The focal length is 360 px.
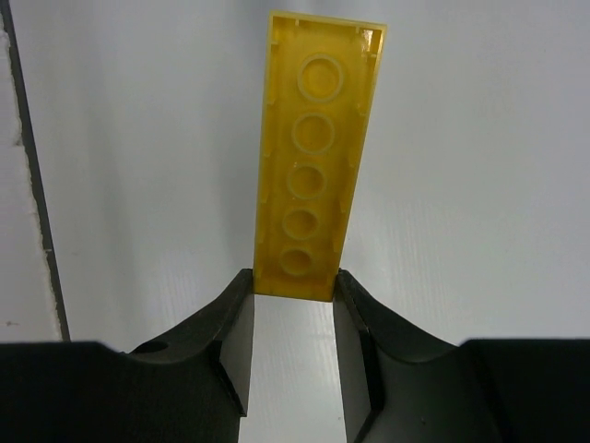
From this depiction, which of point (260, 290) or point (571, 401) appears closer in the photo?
point (571, 401)

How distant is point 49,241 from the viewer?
33.1 centimetres

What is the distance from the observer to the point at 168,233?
1.080 ft

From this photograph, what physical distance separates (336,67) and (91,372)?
92mm

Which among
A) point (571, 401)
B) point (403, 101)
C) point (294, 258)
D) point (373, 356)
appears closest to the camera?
point (571, 401)

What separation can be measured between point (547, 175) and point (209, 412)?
0.36m

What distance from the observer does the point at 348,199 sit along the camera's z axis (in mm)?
117

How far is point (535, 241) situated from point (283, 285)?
0.952 ft

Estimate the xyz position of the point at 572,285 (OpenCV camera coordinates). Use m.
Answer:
(0.247, 0.054, 0.327)

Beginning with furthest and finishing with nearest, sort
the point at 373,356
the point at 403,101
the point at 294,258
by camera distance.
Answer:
1. the point at 403,101
2. the point at 294,258
3. the point at 373,356

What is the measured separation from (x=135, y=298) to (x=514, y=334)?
0.35 meters

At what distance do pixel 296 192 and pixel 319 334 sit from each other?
0.790ft

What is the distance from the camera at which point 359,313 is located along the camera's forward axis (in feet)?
0.32

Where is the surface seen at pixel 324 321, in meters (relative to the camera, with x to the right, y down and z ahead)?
(0.020, 0.087, 0.330)

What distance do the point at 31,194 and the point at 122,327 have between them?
0.15 m

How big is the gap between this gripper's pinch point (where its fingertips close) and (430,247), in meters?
0.21

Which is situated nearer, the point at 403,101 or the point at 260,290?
the point at 260,290

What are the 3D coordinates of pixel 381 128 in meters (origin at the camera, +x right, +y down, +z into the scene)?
(0.071, -0.087, 0.324)

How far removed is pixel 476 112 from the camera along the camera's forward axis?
0.32 metres

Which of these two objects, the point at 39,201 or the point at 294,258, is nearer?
the point at 294,258

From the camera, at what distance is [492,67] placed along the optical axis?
0.32 meters

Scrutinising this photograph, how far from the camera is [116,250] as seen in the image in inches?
13.00

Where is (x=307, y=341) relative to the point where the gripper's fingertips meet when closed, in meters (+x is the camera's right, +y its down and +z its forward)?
(0.008, 0.084, 0.182)

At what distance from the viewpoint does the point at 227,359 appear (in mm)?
84

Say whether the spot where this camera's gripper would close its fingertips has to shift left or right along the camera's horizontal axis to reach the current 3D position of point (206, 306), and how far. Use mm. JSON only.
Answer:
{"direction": "left", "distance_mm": 24}

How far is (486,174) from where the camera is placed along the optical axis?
32.4cm

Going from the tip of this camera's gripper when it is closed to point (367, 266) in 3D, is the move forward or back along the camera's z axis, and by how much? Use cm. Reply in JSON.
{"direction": "forward", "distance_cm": 17.9}
